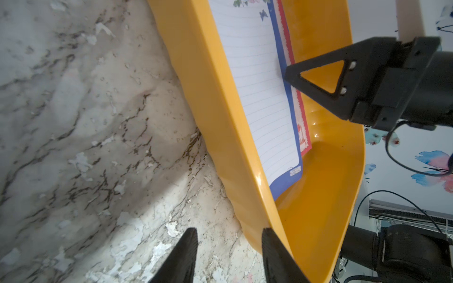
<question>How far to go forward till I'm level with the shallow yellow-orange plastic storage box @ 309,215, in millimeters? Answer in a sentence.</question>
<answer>Projected onto the approach axis, the distance from the fingertips to the shallow yellow-orange plastic storage box @ 309,215 comes to 75 mm.</answer>
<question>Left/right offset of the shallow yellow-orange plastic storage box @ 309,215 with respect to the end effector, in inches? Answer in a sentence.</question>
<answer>Centering the tool tip on the shallow yellow-orange plastic storage box @ 309,215 calls for a sideways translation of 3.9 in right.</answer>
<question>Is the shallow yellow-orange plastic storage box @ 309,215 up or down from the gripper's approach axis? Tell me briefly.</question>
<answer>Move down.</answer>
